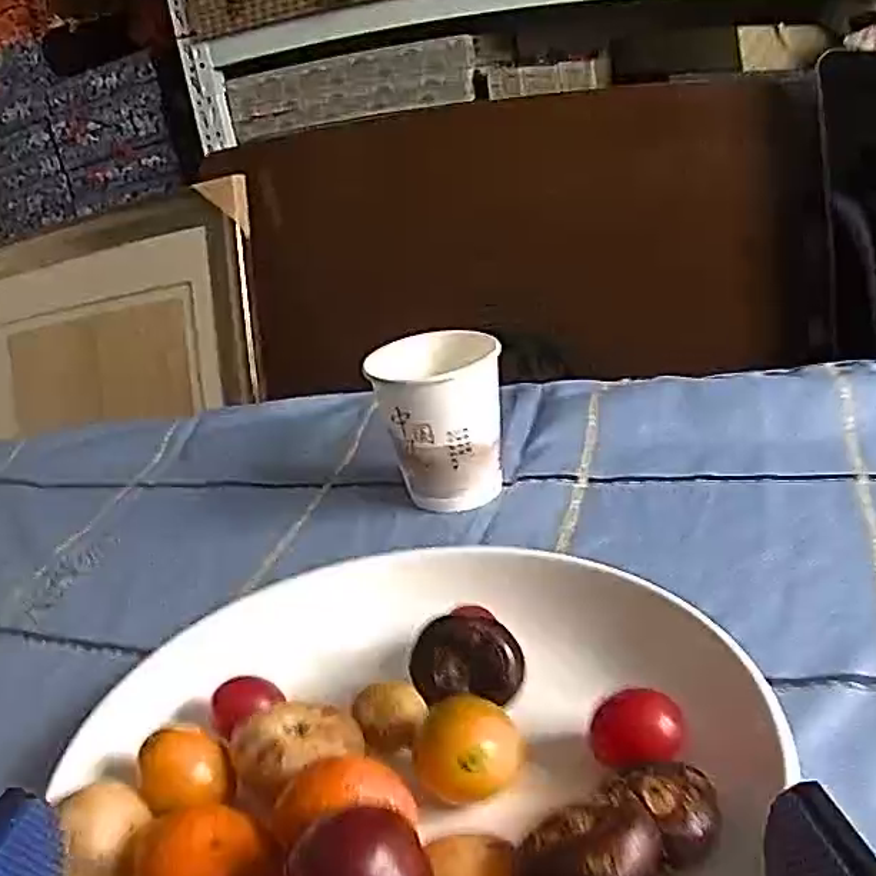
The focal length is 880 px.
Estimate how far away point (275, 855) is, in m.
0.257
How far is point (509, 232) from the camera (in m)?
1.203
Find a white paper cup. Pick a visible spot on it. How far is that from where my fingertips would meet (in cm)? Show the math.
Where the fingertips would meet: at (424, 789), depth ≈ 12.9 cm
White paper cup: at (438, 420), depth ≈ 45.1 cm
Forward = object depth - fingertip depth = 45.1 - 12.9 = 32.2 cm
Right of the fingertips ≈ 0.9 cm
Down from the fingertips ≈ -10.1 cm
Total distance = √(forward² + right² + down²) = √(32.2² + 0.9² + (-10.1)²) = 33.8 cm
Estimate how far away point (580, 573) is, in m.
0.354
